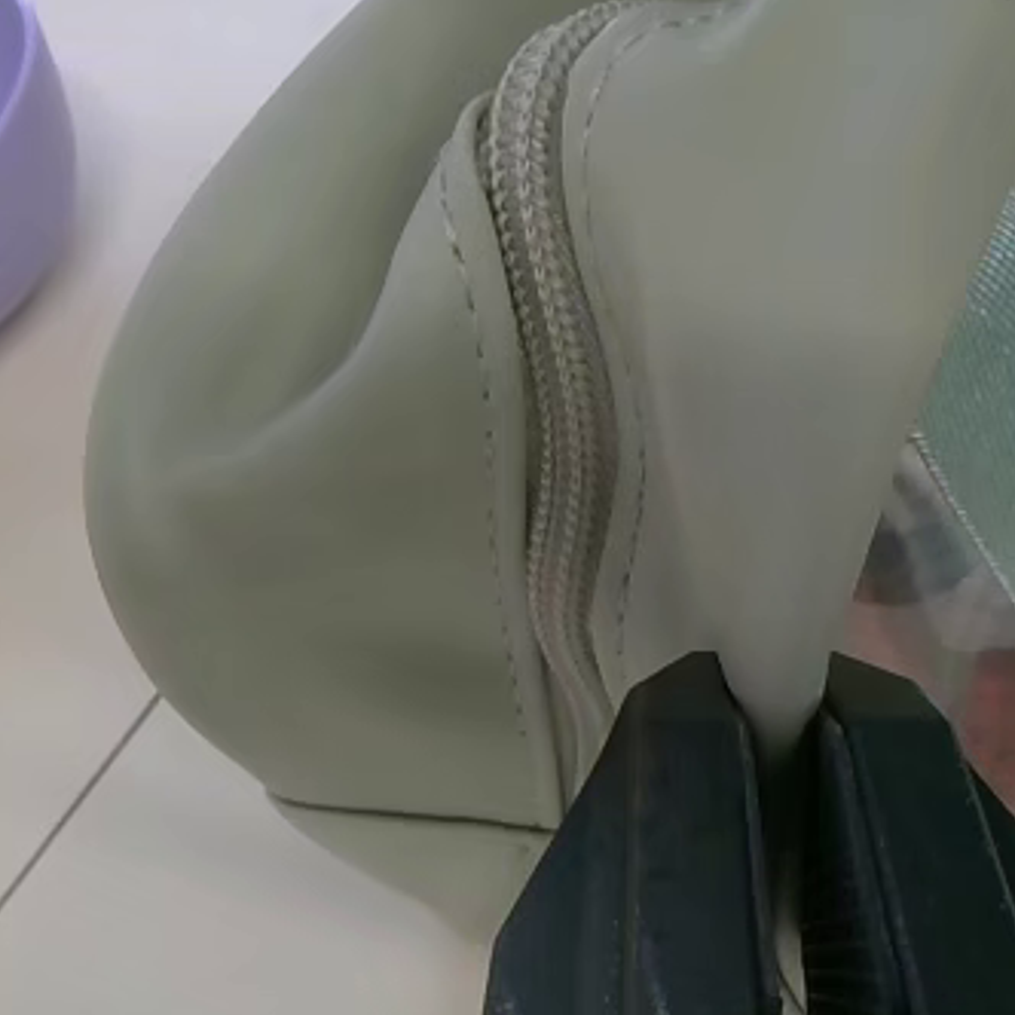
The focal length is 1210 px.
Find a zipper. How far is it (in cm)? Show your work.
Position in the image: (570, 395)
Edges: (540, 648), (556, 25)
Size in pixels = sqrt((556 - 540)**2 + (648 - 25)**2) = 623 px
Actual size ~ 5.3 cm
Depth = focal length * actual size / size in pixels = 1210 * 5.3 / 623 = 10.3 cm
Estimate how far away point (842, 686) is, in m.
0.085
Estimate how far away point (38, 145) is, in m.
0.298
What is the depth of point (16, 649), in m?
0.281
